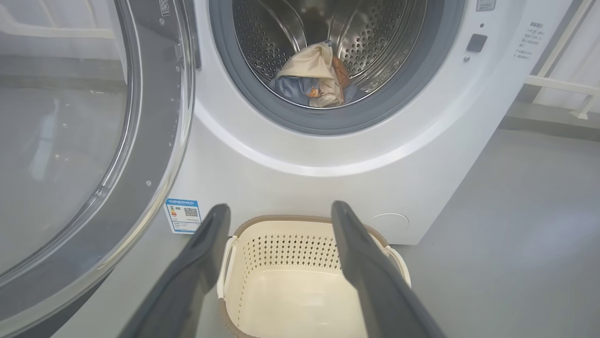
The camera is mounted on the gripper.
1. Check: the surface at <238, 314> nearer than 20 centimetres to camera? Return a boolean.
false
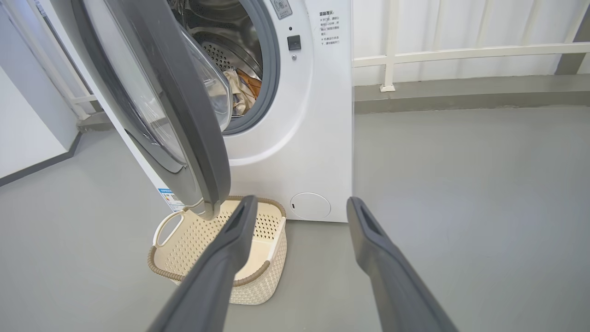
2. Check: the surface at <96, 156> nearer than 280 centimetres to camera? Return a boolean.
true
